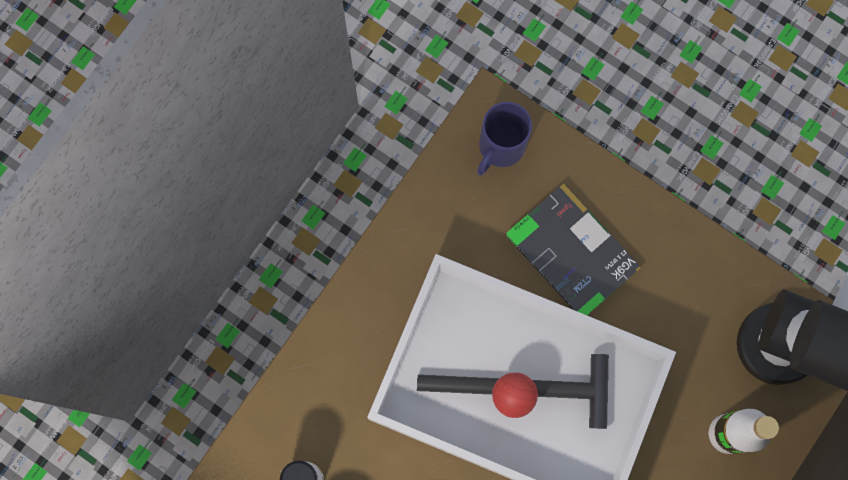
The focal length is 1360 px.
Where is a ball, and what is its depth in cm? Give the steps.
Pixel: (515, 395)
Endpoints: (492, 395), (537, 395)
Apparent size = 537 − 492 = 45 px
True size ≈ 6.5 cm
Depth = focal length × true size ÷ apparent size = 1360 × 6.5 ÷ 45 = 196.4 cm
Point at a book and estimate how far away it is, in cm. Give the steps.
Pixel: (573, 250)
Endpoints: (535, 209), (611, 293)
Apparent size = √((611 − 535)² + (293 − 209)²) = 113 px
True size ≈ 17.2 cm
Depth = focal length × true size ÷ apparent size = 1360 × 17.2 ÷ 113 = 207.0 cm
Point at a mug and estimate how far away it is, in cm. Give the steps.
Pixel: (503, 132)
Endpoints: (499, 166), (511, 102)
Apparent size = √((511 − 499)² + (166 − 102)²) = 65 px
True size ≈ 10.3 cm
Depth = focal length × true size ÷ apparent size = 1360 × 10.3 ÷ 65 = 215.5 cm
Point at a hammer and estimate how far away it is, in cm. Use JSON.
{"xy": [542, 386], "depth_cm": 202.4}
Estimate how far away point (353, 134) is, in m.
2.996
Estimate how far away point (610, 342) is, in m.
2.062
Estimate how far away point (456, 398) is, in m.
2.046
